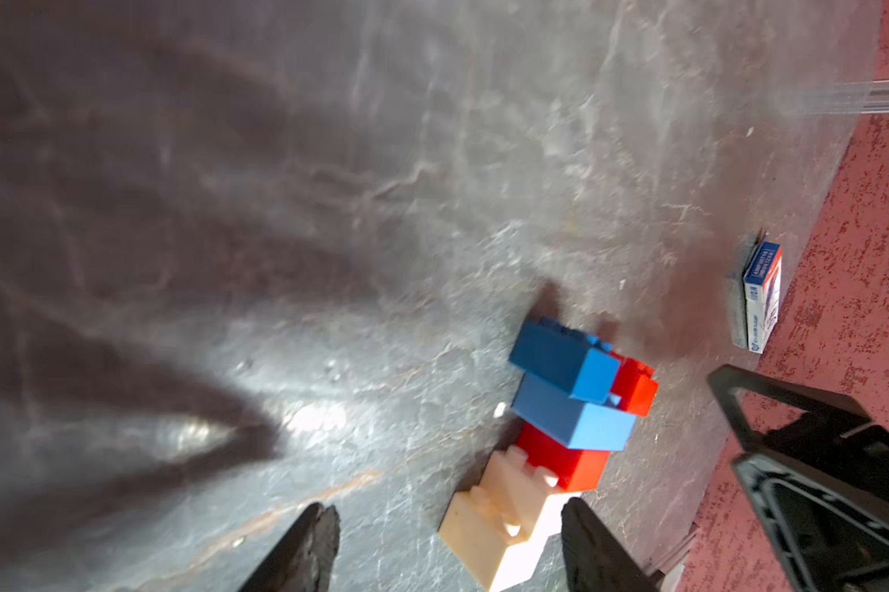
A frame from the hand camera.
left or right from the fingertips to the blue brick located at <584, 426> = right
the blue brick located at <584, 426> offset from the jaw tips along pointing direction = 5.8 centimetres
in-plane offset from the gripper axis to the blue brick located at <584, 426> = 5.7 centimetres to the right, 2.7 centimetres down
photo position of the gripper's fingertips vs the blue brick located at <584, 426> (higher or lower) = lower
